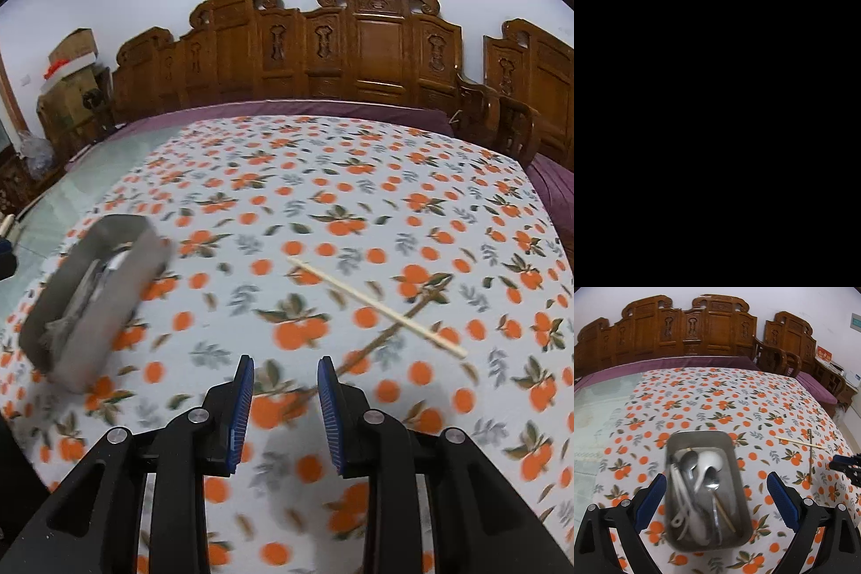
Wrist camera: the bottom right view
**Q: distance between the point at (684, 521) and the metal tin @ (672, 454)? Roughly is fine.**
About 137 millimeters.

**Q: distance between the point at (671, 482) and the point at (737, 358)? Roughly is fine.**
About 1157 millimeters.

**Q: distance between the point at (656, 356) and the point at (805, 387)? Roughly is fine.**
About 1306 millimeters.

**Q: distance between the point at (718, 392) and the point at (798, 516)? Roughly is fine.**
About 444 millimeters.

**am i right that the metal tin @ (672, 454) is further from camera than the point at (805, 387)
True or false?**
false

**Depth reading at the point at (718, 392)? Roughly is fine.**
Looks like 461 millimeters.

